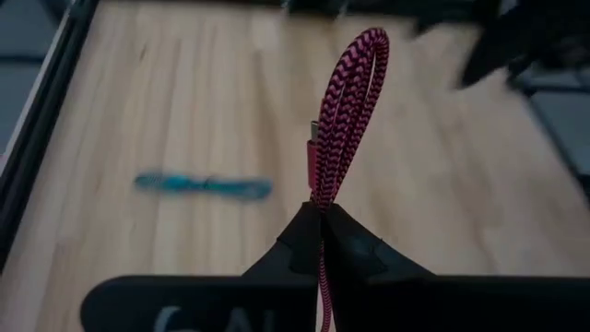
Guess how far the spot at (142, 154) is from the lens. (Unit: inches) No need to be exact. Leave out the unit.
14
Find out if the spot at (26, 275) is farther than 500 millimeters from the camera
no
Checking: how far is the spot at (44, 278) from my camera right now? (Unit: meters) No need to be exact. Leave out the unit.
0.28
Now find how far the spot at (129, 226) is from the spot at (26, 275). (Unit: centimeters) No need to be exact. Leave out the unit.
9
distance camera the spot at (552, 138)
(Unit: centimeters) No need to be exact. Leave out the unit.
50
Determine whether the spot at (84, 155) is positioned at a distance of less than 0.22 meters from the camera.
no
